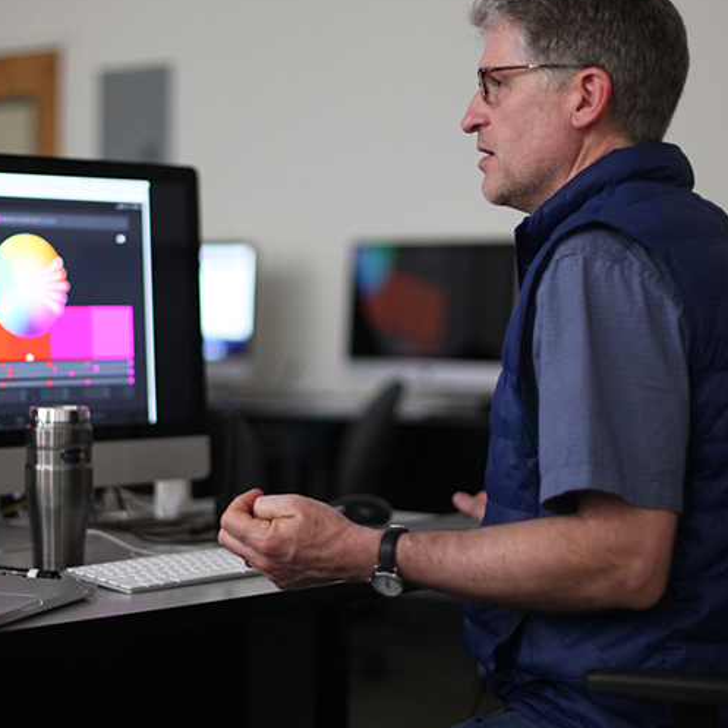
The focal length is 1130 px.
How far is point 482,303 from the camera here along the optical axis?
4.14 meters

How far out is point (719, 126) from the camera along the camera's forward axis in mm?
3903

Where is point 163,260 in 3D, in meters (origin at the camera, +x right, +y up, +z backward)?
(-0.29, 0.15, -1.64)

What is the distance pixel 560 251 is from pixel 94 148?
4576 mm

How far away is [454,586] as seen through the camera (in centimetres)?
106

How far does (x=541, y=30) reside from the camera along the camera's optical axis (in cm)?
122

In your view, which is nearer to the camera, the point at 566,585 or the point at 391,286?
the point at 566,585

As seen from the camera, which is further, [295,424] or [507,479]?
[295,424]

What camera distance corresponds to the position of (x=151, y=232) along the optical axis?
5.35 feet

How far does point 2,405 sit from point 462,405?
269 cm

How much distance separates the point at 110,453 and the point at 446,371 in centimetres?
283

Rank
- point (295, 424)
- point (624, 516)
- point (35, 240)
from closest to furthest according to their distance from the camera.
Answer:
point (624, 516) < point (35, 240) < point (295, 424)

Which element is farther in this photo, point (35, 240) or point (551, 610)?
point (35, 240)

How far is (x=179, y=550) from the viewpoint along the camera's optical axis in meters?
1.53

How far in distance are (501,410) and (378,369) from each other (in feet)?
11.1

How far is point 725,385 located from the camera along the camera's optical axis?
1058 mm

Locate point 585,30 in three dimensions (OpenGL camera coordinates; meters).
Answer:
(0.23, 0.35, -1.20)

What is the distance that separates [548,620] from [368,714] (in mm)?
2073

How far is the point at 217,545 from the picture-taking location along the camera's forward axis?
5.09ft

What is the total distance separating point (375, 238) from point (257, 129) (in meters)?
0.79

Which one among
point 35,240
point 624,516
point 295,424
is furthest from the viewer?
point 295,424

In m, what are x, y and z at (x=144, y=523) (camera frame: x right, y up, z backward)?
(-0.34, -0.24, -1.73)

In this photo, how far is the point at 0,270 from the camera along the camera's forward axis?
1.50m
